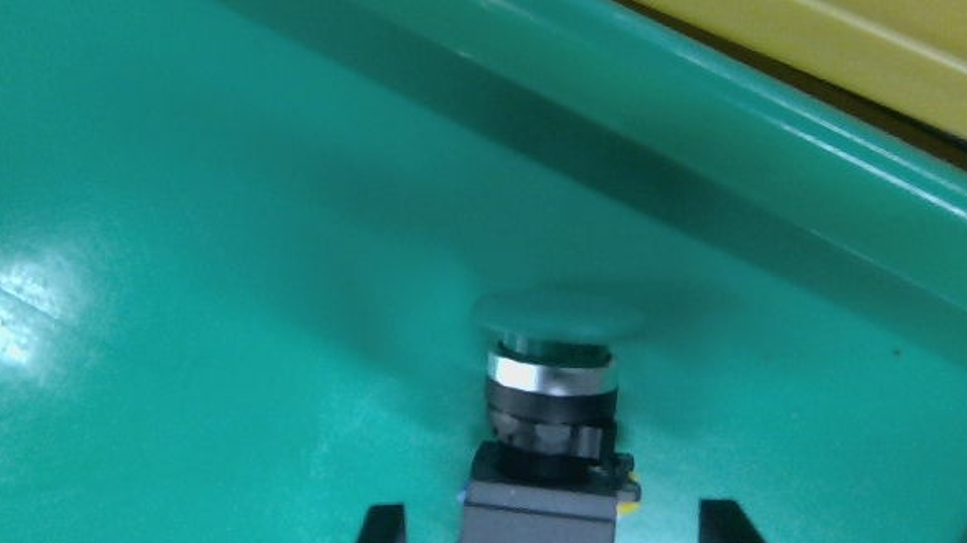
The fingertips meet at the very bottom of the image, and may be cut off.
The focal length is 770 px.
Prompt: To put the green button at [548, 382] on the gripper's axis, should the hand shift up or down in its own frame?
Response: up

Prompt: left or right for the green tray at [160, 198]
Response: left

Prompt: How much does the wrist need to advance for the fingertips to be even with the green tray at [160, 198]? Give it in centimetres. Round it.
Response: 5 centimetres

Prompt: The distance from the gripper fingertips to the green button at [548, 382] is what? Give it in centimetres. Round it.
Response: 3 centimetres

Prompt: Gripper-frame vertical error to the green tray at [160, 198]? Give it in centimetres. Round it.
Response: up: 7 centimetres

